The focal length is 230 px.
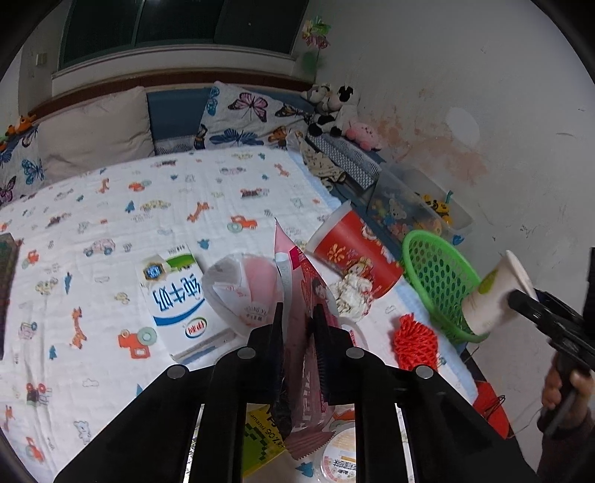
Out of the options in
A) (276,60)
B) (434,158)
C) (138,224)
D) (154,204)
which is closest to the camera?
(138,224)

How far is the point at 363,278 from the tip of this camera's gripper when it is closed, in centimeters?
15.0

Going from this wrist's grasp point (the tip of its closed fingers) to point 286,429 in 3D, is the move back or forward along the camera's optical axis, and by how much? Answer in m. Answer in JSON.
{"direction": "back", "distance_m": 0.046}

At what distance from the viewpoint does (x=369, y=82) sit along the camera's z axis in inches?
41.09

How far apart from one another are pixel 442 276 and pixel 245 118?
1.064m

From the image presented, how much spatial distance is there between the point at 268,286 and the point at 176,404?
6.03 inches

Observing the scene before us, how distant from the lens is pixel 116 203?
0.288 m

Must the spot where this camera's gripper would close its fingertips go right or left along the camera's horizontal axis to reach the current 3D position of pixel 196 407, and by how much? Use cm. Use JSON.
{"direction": "left", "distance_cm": 3.3}

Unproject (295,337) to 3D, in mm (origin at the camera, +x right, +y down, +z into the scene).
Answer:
(-1, 40, 104)

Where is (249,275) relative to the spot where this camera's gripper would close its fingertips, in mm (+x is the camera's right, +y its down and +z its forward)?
(-45, -13, 81)

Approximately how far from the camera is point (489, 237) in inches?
29.34

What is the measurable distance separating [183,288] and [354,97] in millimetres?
1349

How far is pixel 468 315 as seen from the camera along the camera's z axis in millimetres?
193

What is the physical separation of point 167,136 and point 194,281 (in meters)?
1.072

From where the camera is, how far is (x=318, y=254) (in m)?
0.288

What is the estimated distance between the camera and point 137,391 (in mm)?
146

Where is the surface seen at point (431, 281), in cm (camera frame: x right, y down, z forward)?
(34.6, 7.4, 51.3)

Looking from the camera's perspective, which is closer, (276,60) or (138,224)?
(138,224)

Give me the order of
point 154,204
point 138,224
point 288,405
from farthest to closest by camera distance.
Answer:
point 154,204 → point 138,224 → point 288,405

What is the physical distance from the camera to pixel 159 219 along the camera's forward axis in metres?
0.292

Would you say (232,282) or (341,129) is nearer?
(232,282)

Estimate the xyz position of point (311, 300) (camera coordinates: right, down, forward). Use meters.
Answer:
(0.008, 0.025, 0.118)

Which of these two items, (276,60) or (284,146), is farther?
(276,60)

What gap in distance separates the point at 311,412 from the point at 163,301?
156mm

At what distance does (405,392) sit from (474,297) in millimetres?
203

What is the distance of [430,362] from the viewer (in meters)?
0.206

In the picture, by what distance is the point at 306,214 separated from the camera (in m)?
0.387
